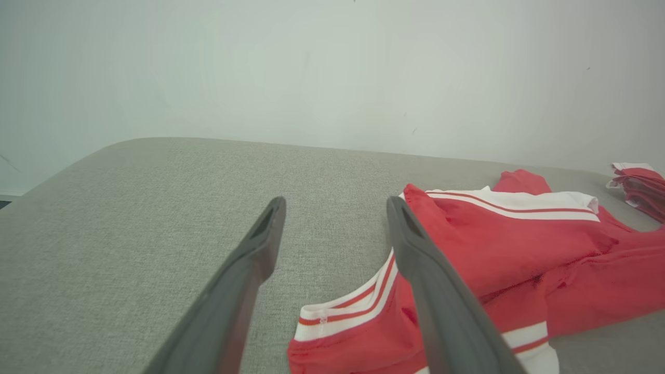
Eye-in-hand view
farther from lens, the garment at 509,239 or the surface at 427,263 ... The garment at 509,239.
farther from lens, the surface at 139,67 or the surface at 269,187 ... The surface at 139,67.
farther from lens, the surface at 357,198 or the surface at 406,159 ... The surface at 406,159.
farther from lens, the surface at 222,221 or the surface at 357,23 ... The surface at 357,23.
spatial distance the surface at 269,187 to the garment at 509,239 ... 25 cm.
